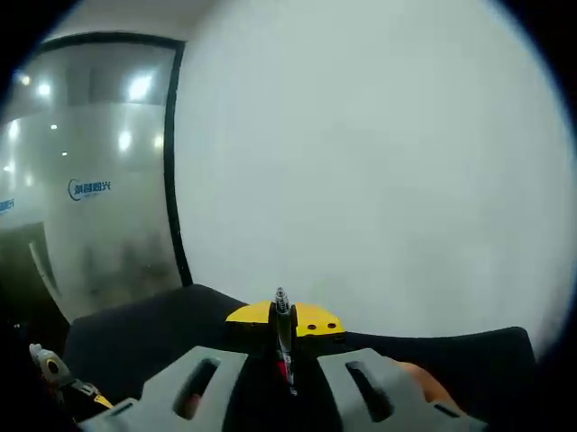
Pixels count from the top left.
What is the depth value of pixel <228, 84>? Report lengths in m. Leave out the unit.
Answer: 0.494
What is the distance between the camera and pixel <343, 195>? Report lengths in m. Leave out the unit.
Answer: 0.336
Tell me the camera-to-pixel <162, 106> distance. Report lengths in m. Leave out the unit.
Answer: 0.768
